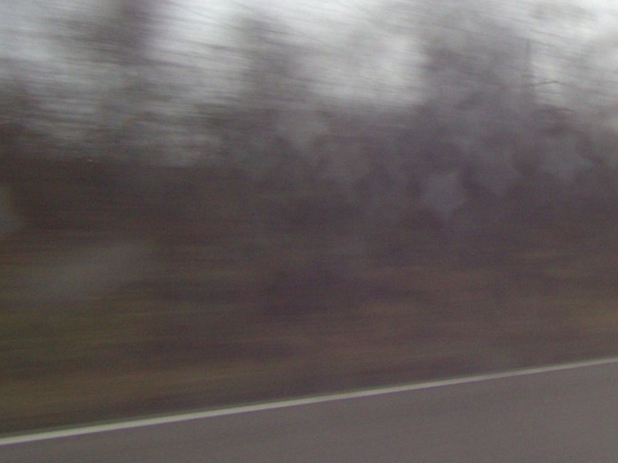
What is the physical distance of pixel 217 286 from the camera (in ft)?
28.8

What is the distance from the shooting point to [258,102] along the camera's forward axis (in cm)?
1048

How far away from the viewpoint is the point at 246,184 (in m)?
10.5

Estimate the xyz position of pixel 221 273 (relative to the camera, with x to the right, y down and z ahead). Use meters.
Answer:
(-1.09, 0.52, 9.09)

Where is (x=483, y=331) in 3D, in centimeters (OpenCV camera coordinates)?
(231, 130, 867)

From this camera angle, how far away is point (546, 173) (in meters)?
12.2

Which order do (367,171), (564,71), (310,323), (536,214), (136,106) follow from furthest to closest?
(564,71), (536,214), (367,171), (136,106), (310,323)

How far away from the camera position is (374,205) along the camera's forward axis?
35.7 ft

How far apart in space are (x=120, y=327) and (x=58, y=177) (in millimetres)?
2247

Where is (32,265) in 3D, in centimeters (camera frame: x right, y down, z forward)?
(-311, 37, 855)

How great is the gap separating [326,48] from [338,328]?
4933 mm

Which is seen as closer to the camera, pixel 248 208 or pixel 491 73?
pixel 248 208

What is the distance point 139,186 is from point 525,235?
6.22m

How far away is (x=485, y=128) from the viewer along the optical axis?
11.7 meters

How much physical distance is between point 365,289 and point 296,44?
394 centimetres

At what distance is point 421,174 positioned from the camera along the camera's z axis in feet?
36.9

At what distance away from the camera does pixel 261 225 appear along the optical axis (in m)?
9.97

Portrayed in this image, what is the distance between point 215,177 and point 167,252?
1424 millimetres

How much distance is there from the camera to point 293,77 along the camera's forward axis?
12.1 meters

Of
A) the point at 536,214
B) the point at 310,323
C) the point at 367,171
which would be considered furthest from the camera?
the point at 536,214

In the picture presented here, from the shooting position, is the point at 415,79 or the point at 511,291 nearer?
the point at 511,291

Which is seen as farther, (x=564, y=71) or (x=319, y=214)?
(x=564, y=71)

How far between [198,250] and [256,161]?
75.0 inches
